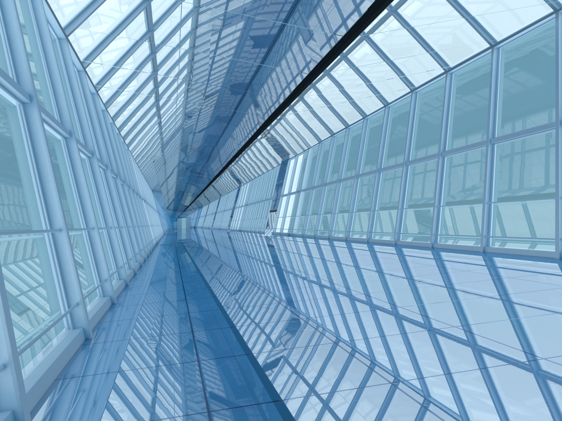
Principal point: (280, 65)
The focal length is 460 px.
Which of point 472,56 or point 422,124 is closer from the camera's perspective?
point 472,56

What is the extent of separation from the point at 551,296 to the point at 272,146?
1563 cm

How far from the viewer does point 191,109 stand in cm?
1313

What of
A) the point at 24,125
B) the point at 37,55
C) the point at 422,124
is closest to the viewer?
the point at 37,55

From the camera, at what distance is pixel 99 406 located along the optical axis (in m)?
2.54

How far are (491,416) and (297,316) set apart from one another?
265 centimetres

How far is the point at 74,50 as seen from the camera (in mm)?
9604

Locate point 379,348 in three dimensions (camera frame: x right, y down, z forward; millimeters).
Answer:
(689, 1983, 3252)

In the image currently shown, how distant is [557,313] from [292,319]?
2.29m

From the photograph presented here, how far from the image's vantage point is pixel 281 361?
3115 mm

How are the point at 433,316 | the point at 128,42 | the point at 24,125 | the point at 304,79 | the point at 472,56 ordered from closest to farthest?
the point at 433,316 < the point at 128,42 < the point at 304,79 < the point at 472,56 < the point at 24,125

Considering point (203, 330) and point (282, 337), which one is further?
point (203, 330)

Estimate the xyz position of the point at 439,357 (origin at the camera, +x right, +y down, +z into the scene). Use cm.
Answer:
(102, 187, 299)

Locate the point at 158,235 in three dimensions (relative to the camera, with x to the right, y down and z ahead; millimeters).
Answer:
(-6107, 8491, 23239)

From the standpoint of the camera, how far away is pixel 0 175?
2181 centimetres

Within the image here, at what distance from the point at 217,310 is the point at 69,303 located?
1.57 meters

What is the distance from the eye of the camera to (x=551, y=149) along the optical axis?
145ft

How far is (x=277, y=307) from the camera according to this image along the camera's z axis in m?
4.98

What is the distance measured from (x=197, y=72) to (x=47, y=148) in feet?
17.9

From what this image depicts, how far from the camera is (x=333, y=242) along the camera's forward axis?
51.7ft

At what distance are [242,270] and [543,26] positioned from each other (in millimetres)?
50775

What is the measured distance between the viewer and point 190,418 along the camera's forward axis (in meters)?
2.30
